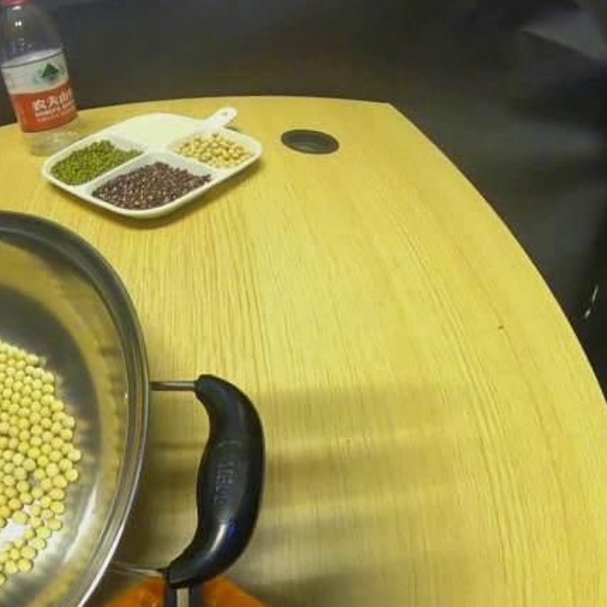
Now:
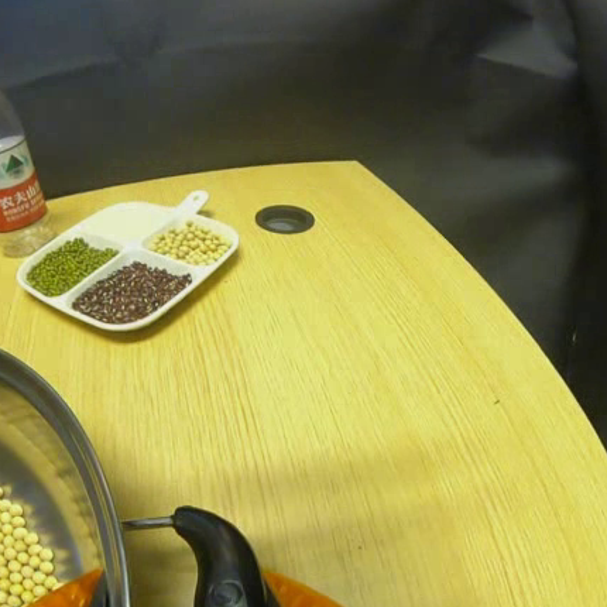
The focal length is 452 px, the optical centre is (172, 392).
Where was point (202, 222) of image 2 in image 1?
[228, 134]
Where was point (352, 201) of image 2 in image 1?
[380, 136]
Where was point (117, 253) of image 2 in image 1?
[141, 153]
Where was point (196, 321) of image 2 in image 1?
[211, 215]
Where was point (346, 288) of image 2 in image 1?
[362, 205]
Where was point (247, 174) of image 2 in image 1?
[278, 101]
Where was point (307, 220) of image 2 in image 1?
[331, 145]
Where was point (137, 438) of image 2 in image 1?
[139, 313]
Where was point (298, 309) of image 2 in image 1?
[312, 217]
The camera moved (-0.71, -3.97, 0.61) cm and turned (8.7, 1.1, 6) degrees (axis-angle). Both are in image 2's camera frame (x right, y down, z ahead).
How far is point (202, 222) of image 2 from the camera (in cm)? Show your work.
In image 1: (228, 134)
Lens distortion: too large to triangulate
Depth by eye ≈ 37.6 cm
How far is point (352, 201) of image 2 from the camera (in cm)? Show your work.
In image 1: (380, 136)
Lens distortion: too large to triangulate
Depth by eye ≈ 40.1 cm
